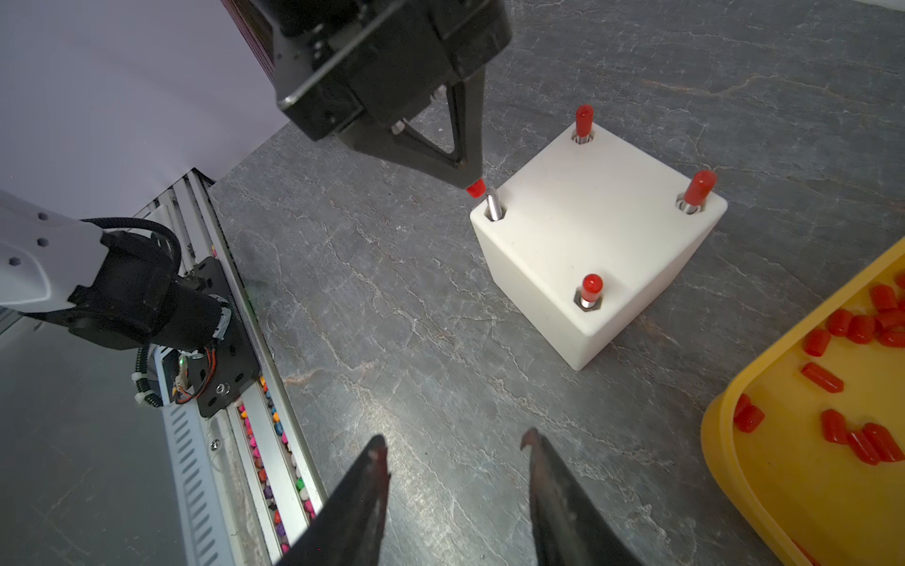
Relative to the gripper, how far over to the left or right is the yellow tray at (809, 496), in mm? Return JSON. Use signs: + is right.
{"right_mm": 219}
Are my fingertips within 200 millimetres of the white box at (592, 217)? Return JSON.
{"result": true}
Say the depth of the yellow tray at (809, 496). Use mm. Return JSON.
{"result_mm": 197}
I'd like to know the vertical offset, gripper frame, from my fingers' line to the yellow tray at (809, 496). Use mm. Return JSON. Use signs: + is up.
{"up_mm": -116}
